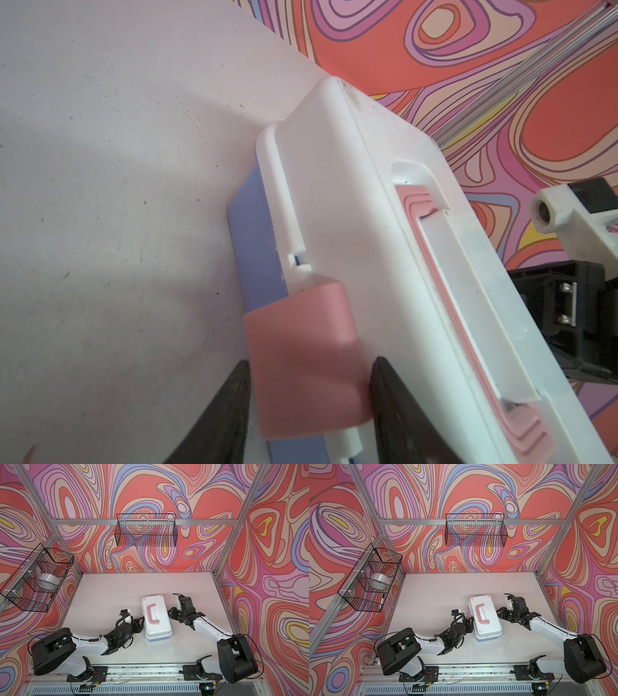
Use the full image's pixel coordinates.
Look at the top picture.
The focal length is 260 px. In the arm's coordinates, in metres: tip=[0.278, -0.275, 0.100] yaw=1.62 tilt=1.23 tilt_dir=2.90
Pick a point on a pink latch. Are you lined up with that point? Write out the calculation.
Pink latch: pixel (299, 321)
Going straight down, the gripper lands at: (308, 377)
Offset right in the image: about -0.006 m
Offset up in the image: about 0.017 m
Image right, in the arm's axes = (cos(yaw), sin(yaw)) = (cos(1.62), sin(1.62)) = (-0.049, 0.999)
Image up, in the arm's axes = (-sin(yaw), cos(yaw)) = (-0.999, -0.049)
Move = offset right * image right + offset up * image up = -0.006 * (-0.049, 0.999) + 0.017 * (-0.999, -0.049) = (-0.017, -0.007) m
Goal = tip + move = (0.278, -0.275) + (-0.017, -0.007) = (0.261, -0.282) m
Length of the move = sqrt((-0.017)^2 + (-0.007)^2) = 0.018 m
Lined up (within 0.02 m)? 0.018 < 0.02, so yes
